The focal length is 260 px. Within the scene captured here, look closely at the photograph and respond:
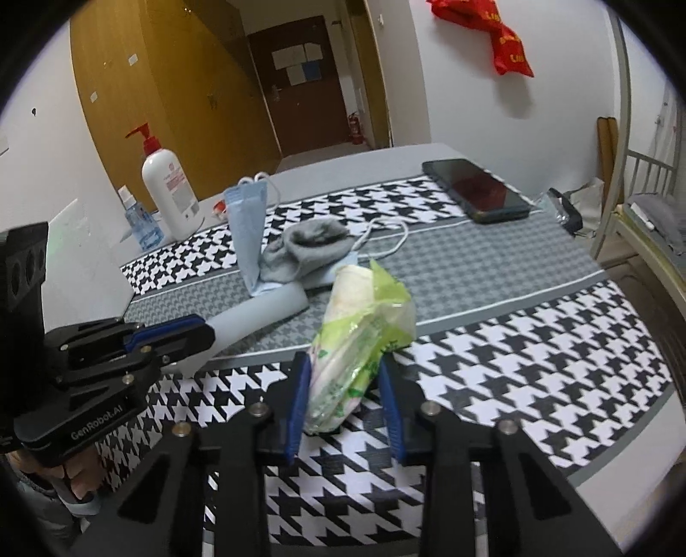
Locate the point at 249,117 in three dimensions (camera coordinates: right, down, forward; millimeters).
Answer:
(-996, -1844, 2204)

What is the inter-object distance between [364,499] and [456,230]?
0.23 metres

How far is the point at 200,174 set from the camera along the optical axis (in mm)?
1305

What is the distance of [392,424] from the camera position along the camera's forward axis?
0.08 metres

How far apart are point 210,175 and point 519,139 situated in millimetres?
1873

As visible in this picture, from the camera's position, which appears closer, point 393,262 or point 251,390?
point 251,390

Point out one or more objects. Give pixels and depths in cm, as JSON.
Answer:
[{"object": "tissue pack", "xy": [360, 339], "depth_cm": 11.4}, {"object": "bench", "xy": [536, 343], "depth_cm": 13.4}]

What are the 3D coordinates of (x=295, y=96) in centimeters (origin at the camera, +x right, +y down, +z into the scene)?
(-65.3, -266.4, 281.7)

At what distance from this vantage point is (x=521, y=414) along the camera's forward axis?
0.355 feet

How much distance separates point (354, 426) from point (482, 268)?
15.3 cm

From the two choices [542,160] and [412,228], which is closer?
[412,228]

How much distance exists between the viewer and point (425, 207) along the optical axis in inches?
10.60

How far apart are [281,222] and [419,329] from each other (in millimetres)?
221

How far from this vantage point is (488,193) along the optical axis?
24.9 cm

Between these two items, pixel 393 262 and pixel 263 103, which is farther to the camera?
pixel 263 103

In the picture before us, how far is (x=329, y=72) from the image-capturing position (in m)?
2.61

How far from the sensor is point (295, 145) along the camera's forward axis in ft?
10.95

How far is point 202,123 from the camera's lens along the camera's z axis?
4.253ft
